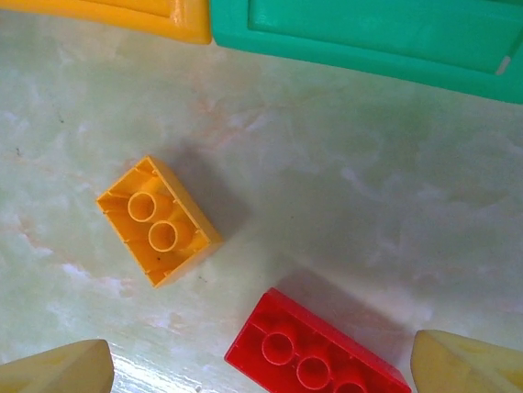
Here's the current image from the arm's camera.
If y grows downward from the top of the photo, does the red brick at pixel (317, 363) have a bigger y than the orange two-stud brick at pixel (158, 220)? yes
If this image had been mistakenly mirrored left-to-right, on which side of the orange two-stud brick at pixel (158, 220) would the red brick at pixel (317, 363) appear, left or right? left
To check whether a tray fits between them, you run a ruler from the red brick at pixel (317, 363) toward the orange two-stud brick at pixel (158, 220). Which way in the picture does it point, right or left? left
